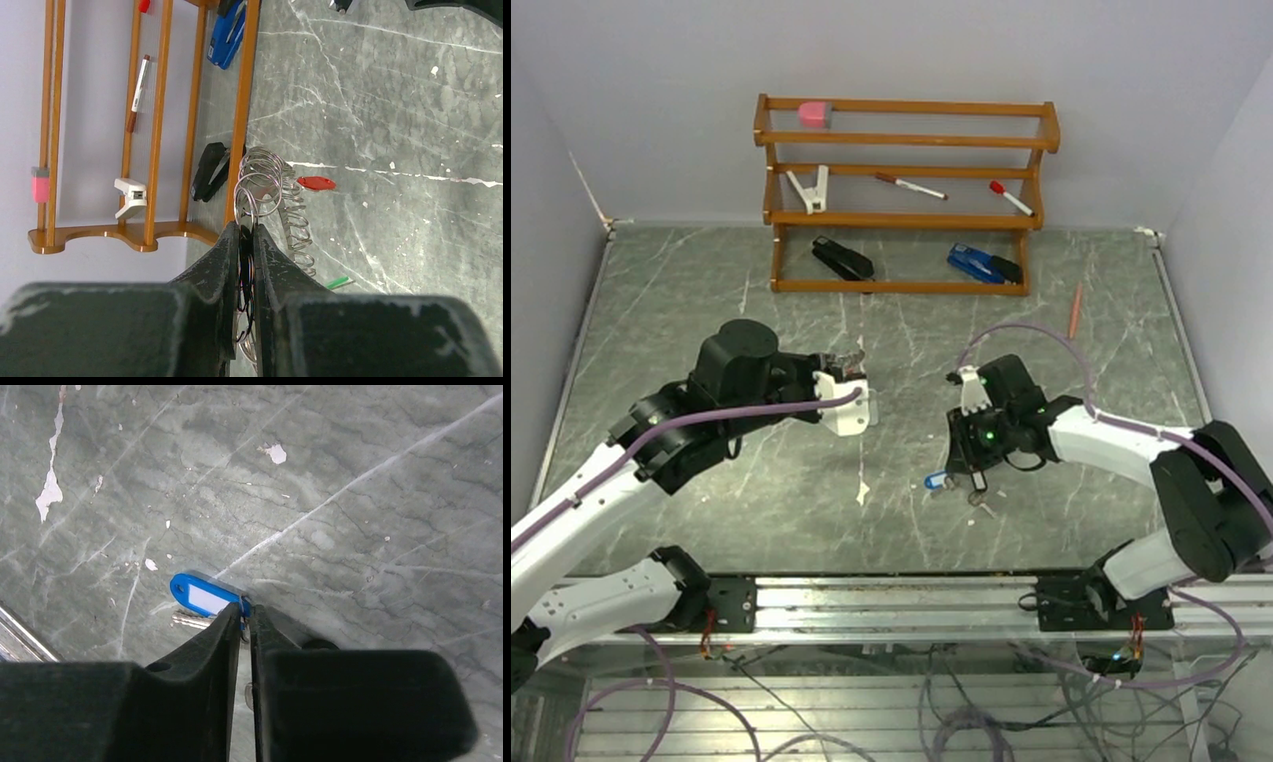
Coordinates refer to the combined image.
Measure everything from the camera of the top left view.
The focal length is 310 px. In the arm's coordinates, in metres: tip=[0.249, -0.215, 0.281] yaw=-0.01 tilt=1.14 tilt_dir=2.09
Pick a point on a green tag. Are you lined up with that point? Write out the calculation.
Green tag: at (338, 281)
Where the gripper would land if lowered straight down: (442, 213)
Offset right in the picture: about -0.130 m
Offset up in the picture: about -0.097 m
Picture right, in the arm's axes = (cos(yaw), sin(yaw)) = (cos(-0.01), sin(-0.01)) = (1.000, -0.010)
Picture up, in the arm's axes = (-sin(yaw), cos(yaw)) = (0.010, 1.000)
Move = offset right * picture right + offset up * picture up = -0.130 * (1.000, -0.010) + (-0.097) * (0.010, 1.000) = (-0.131, -0.096) m
New position = tip + move = (0.249, -0.215) + (-0.131, -0.096) = (0.118, -0.311) m
Length of the move = sqrt((-0.131)^2 + (-0.096)^2) = 0.162 m
Lined up (within 0.02 m)? 0.162 >= 0.02, so no
